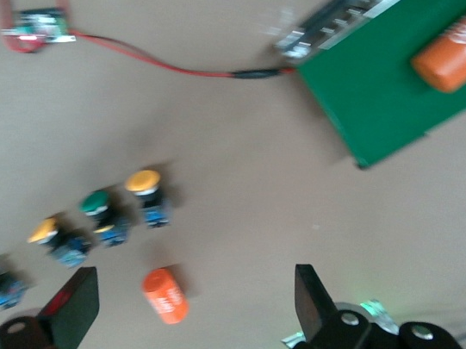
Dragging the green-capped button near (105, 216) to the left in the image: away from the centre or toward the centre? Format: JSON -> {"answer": "away from the centre"}
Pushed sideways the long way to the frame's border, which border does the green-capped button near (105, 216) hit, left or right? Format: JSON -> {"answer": "right"}
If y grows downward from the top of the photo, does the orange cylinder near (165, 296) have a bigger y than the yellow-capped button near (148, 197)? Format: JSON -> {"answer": "yes"}
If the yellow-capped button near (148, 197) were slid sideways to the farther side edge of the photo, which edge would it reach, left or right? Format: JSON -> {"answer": "right"}
